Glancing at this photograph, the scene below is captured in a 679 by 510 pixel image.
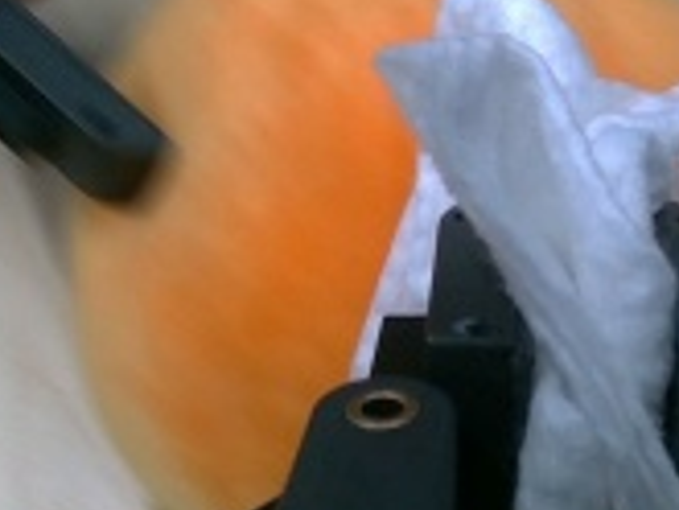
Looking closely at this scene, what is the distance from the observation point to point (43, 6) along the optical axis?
0.993ft

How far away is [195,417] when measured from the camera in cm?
11.3

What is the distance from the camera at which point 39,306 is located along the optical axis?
22.5cm

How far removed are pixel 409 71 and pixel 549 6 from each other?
0.033 meters

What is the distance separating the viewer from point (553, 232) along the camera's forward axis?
82 millimetres

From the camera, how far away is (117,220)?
0.478 feet

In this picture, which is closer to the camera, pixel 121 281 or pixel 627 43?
pixel 627 43

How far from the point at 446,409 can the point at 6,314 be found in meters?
0.178

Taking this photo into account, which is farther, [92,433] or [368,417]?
[92,433]

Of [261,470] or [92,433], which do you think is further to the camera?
[92,433]

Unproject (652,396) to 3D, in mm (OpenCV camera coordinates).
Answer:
(28, 13, 77)

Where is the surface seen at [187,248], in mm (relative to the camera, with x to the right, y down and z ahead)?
(-20, -1, 127)

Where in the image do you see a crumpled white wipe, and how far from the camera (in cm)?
(578, 220), 8.2 cm

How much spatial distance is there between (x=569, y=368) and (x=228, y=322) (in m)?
0.046

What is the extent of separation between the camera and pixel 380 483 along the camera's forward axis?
2.42 inches

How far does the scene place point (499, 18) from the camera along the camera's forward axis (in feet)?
0.357

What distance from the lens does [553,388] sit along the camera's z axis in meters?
0.078
